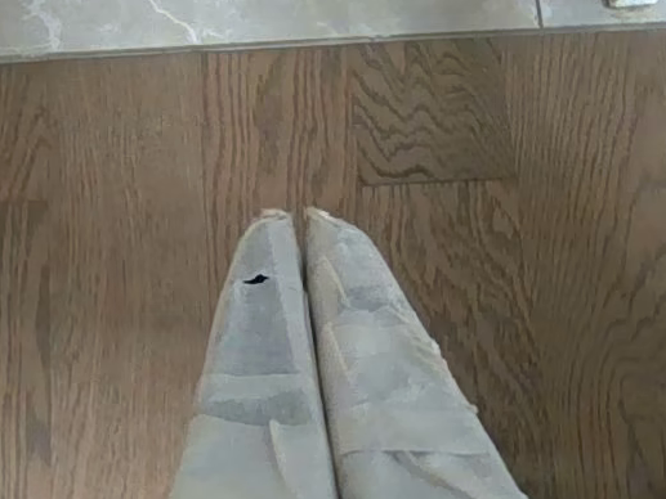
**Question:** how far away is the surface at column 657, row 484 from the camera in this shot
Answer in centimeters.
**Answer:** 67.4

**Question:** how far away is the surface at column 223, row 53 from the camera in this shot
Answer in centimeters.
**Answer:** 72.3

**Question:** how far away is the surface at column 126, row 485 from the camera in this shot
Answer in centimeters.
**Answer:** 62.2

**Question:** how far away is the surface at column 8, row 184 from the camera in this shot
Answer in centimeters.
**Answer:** 67.1

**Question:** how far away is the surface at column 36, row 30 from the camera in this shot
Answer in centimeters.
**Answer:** 71.0

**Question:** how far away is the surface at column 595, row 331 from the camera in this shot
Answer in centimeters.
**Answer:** 69.9

